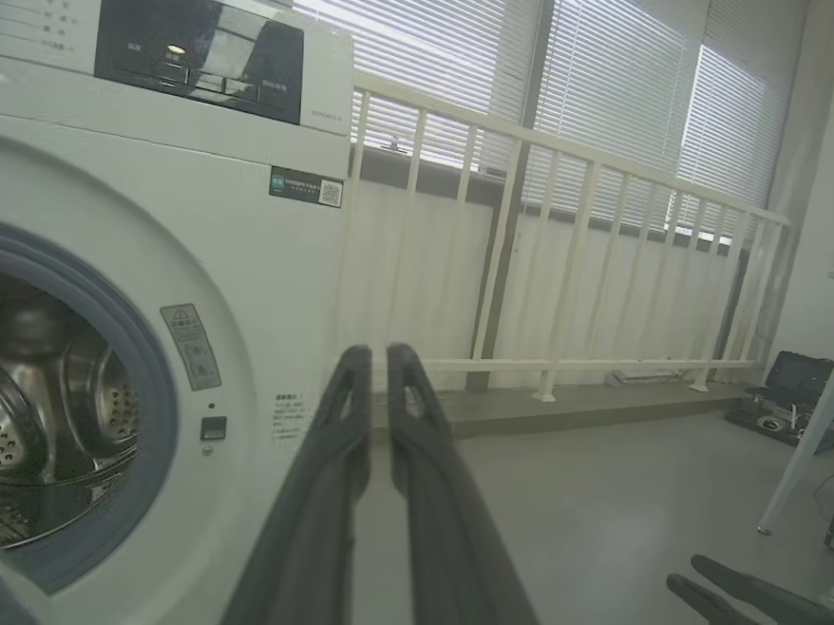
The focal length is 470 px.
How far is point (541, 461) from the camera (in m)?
1.53
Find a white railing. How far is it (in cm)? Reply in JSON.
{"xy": [656, 298], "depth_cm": 223.7}
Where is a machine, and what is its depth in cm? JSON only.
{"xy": [70, 118], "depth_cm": 32.1}
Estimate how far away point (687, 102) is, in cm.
221.0
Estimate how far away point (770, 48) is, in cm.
245.2
